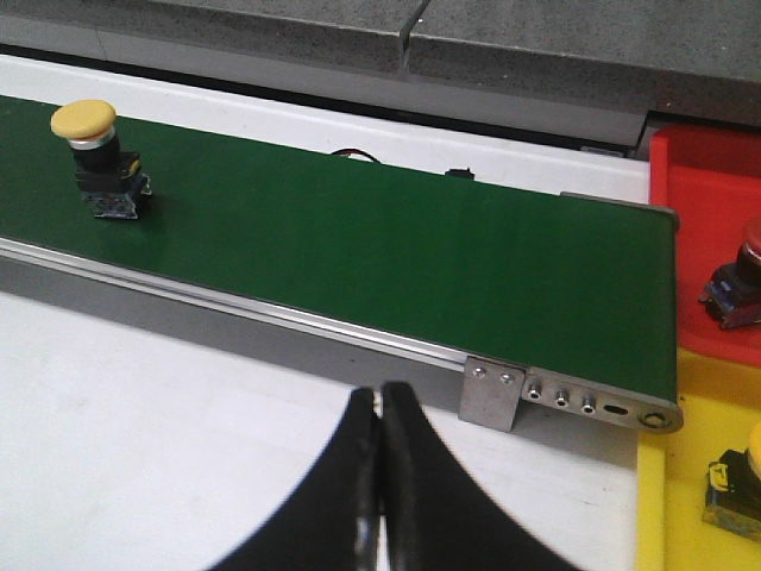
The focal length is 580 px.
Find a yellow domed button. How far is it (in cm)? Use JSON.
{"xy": [83, 119], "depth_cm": 36.6}
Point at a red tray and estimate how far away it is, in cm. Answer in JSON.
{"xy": [704, 169], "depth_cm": 52.7}
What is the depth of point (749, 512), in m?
0.302
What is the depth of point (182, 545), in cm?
33.1
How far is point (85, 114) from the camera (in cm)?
36.9
